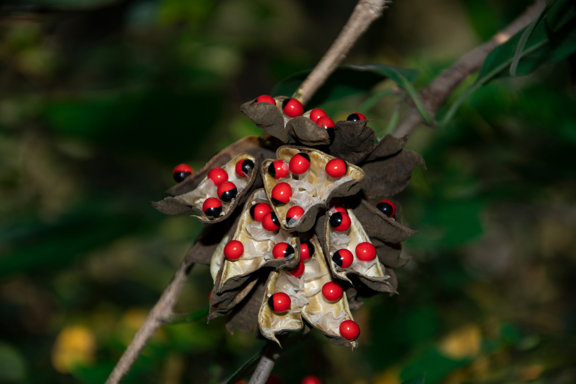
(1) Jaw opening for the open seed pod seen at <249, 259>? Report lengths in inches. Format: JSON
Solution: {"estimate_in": 0.8}
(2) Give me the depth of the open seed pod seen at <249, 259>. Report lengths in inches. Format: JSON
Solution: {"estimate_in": 5.8}
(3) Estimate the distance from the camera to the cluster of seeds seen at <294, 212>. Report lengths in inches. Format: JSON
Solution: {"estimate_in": 5.2}
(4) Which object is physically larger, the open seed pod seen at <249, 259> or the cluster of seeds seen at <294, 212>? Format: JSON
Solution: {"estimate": "cluster of seeds"}
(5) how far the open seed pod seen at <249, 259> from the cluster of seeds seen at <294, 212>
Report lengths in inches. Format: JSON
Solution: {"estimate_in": 1.0}
